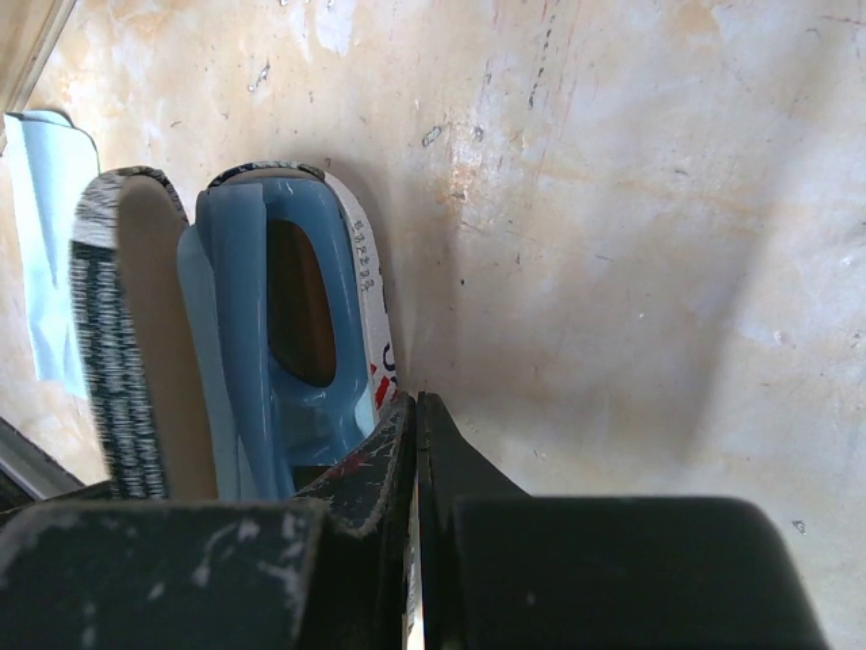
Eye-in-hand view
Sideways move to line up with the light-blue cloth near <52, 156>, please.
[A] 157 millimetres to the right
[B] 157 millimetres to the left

B

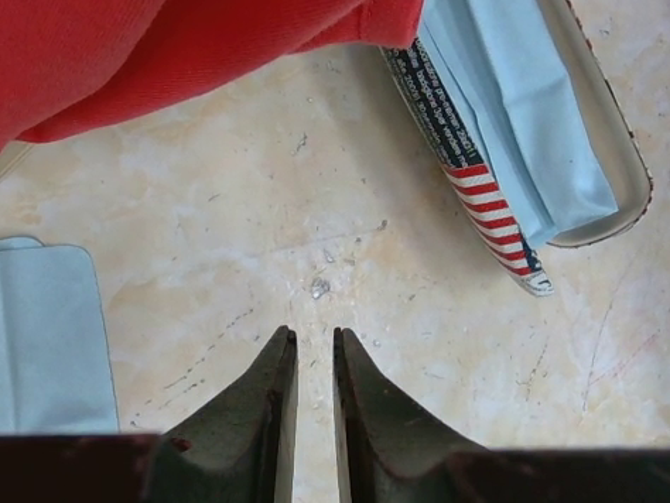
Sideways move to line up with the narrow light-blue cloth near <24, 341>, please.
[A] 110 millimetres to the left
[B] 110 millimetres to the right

A

